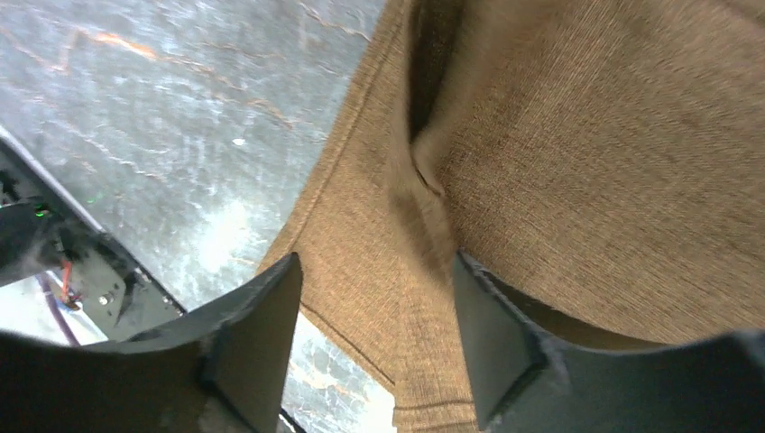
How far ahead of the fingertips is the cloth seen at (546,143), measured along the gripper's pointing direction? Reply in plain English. Counting only the direction the gripper points, the cloth seen at (546,143) is ahead of the jaw tips by 3.9 cm.
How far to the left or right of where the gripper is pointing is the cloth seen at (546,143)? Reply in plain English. For the fingers to line up with the cloth seen at (546,143), the hand should shift 6.8 cm to the right.
